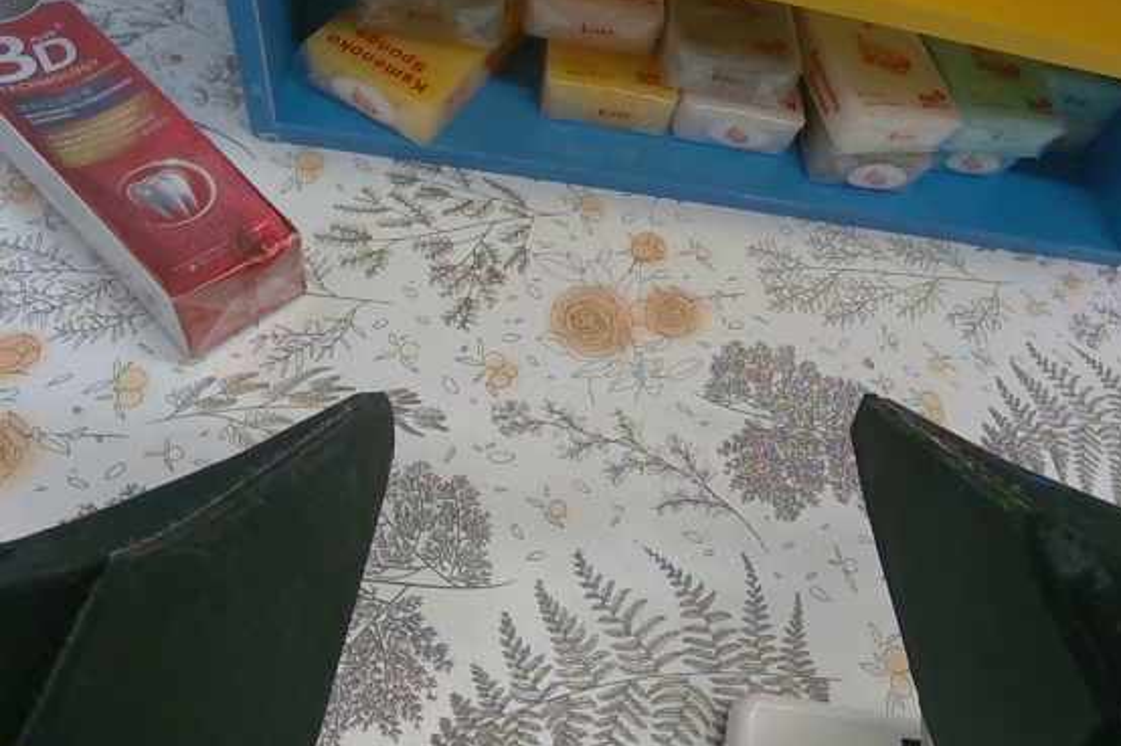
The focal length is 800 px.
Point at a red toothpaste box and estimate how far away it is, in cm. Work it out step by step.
Position in the image: (187, 231)
Edges: (64, 214), (174, 106)
Size in the image = √((174 - 64)² + (214 - 106)²) = 154 px
Physical size ≈ 6.1 cm
Distance from the camera = focal length × physical size / size in the image = 800 × 6.1 / 154 = 31.7 cm
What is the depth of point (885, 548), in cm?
13.3
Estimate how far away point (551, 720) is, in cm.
28.5
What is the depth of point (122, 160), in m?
0.31
